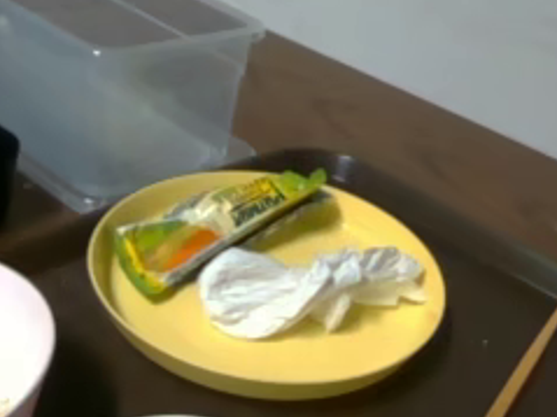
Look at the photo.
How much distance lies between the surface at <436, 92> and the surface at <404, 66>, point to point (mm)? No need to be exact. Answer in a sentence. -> The actual distance between the surface at <436, 92> and the surface at <404, 66> is close to 41 millimeters.
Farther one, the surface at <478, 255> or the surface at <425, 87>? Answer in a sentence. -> Of the surface at <478, 255> and the surface at <425, 87>, the more remote from the camera is the surface at <425, 87>.
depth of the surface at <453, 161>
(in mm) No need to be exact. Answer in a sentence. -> The surface at <453, 161> appears at a camera distance of 584 millimeters.
